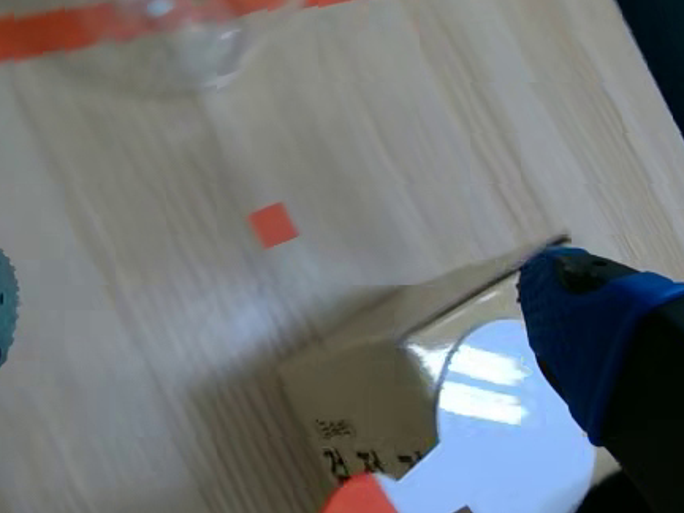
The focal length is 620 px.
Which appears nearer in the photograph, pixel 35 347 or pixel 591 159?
pixel 35 347

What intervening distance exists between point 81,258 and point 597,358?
217mm

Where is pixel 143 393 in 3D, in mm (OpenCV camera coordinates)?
(-81, 56, 251)

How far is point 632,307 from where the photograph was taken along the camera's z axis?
0.09 metres

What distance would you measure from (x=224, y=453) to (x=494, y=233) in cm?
19.9

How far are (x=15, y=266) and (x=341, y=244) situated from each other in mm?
148

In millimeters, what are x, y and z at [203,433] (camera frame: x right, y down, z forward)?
(-58, 74, 258)

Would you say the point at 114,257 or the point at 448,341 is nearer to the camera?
the point at 448,341

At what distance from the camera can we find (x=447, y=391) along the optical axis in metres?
0.20

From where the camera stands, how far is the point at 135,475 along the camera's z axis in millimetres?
242

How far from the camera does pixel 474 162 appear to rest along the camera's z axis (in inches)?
14.64

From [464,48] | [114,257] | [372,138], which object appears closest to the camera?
[114,257]

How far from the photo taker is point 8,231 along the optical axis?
242mm

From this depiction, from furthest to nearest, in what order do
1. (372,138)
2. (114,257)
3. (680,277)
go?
(680,277) → (372,138) → (114,257)

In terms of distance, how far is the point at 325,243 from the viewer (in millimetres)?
310

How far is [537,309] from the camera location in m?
0.11

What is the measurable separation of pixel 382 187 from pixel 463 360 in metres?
0.15

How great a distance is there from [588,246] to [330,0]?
8.70 inches

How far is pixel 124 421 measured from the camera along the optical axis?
245 mm

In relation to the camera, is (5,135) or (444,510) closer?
(444,510)

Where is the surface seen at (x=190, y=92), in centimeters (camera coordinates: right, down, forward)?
(-7.3, -7.9, 29.5)

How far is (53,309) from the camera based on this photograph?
9.56 inches

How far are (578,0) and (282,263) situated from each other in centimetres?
33.5
